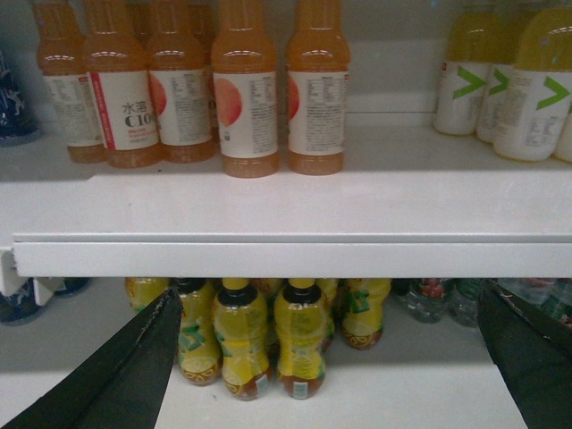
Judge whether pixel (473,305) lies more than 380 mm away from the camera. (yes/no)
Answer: yes
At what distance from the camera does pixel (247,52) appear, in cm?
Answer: 33 cm
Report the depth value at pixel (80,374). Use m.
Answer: 0.07 m
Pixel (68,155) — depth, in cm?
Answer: 48 cm
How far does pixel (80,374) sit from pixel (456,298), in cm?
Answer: 61 cm
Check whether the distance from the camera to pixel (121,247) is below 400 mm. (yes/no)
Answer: yes
